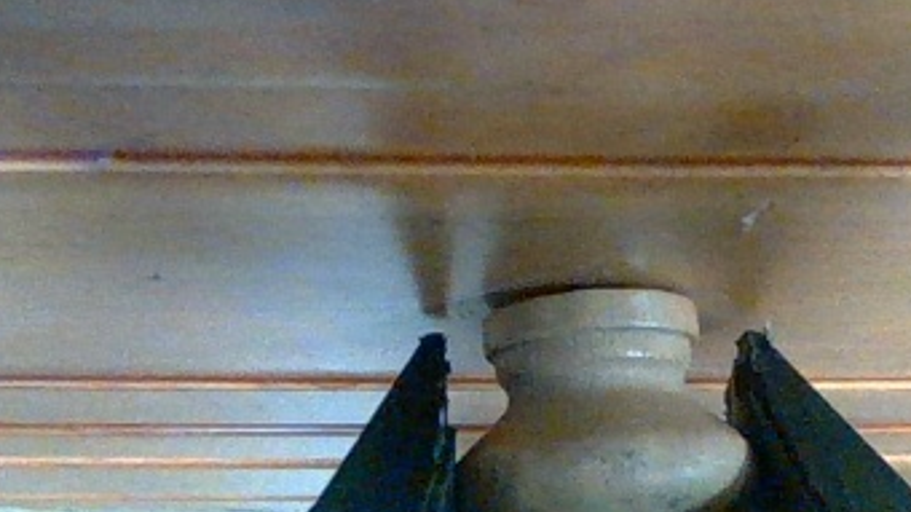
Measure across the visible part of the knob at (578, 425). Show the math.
Physical size ~ 1.8 cm
Endpoints: (472, 446), (701, 402)
Size in the image = sqrt((701 - 472)**2 + (446 - 402)**2) = 233 px
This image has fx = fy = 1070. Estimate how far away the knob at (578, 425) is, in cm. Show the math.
Distance = focal length * physical size / size in the image = 1070 * 1.8 / 233 = 8.3 cm
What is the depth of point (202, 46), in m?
0.06
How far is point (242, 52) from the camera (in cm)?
6.1
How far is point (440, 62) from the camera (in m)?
0.06
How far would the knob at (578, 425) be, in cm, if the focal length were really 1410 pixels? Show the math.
Distance = focal length * physical size / size in the image = 1410 * 1.8 / 233 = 10.9 cm
